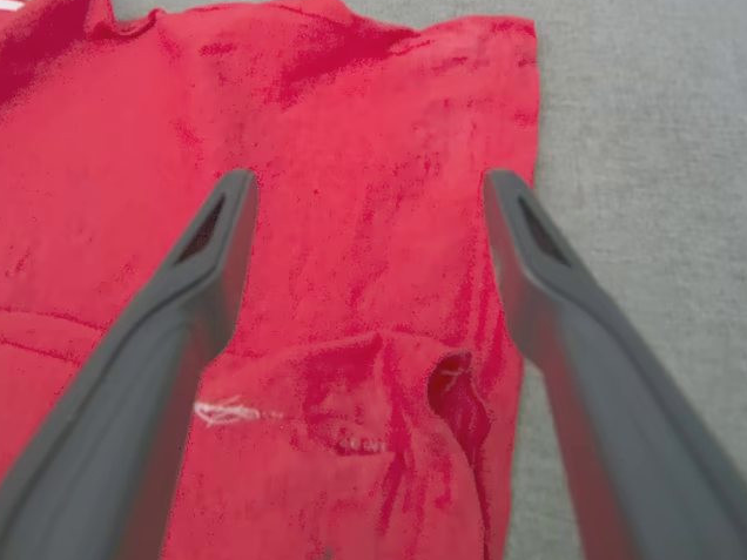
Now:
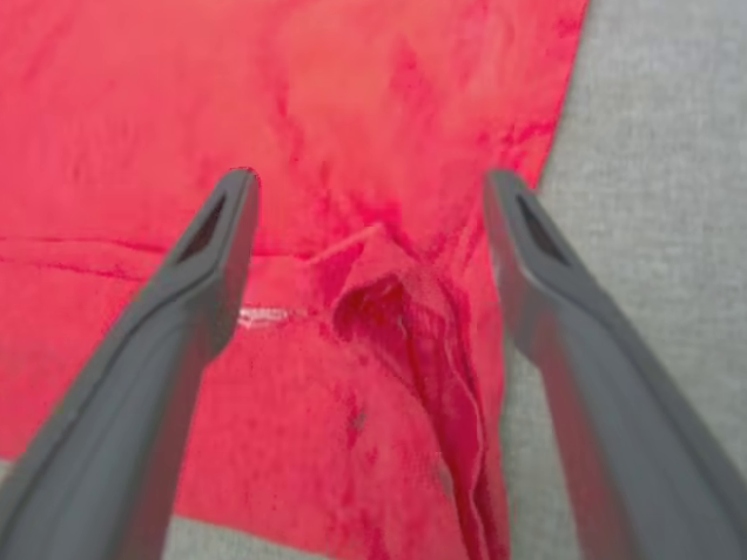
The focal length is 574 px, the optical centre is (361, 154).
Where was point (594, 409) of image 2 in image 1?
on the gripper
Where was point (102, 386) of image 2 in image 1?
on the gripper
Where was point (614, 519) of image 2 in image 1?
on the gripper
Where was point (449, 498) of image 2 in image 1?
out of view
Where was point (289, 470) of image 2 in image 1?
out of view
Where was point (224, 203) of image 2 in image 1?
on the gripper
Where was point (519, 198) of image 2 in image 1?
on the gripper
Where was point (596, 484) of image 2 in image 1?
on the gripper
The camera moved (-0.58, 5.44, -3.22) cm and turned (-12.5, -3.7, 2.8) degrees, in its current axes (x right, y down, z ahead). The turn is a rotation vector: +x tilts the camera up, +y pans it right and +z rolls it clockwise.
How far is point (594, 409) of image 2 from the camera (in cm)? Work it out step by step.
Same point in image 1: it moves with the camera, so can't triangulate
Estimated depth ≈ 6.5 cm
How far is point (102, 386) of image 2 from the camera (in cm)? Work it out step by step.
Same point in image 1: it moves with the camera, so can't triangulate
Estimated depth ≈ 6.5 cm
